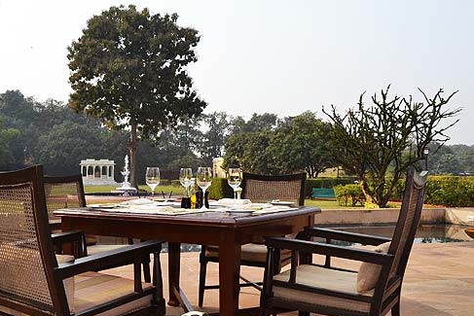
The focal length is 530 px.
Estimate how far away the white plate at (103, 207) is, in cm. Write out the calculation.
Opposite edges: (87, 206), (116, 206)
True size ≈ 15.1 cm
Apparent size = 116 − 87 = 29 px
Distance = focal length × true size / apparent size = 530 × 15.1 / 29 = 276.0 cm
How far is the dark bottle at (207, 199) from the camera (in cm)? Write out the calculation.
Opposite edges: (206, 189), (207, 208)
True size ≈ 9.5 cm
Apparent size = √((207 − 206)² + (208 − 189)²) = 19 px
Distance = focal length × true size / apparent size = 530 × 9.5 / 19 = 265.0 cm
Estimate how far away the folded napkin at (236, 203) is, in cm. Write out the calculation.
Opposite edges: (217, 201), (251, 203)
True size ≈ 19.0 cm
Apparent size = √((251 − 217)² + (203 − 201)²) = 34 px
Distance = focal length × true size / apparent size = 530 × 19.0 / 34 = 296.2 cm
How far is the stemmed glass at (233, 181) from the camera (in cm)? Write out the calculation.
Opposite edges: (234, 167), (234, 198)
True size ≈ 15.7 cm
Apparent size = 198 − 167 = 31 px
Distance = focal length × true size / apparent size = 530 × 15.7 / 31 = 268.4 cm
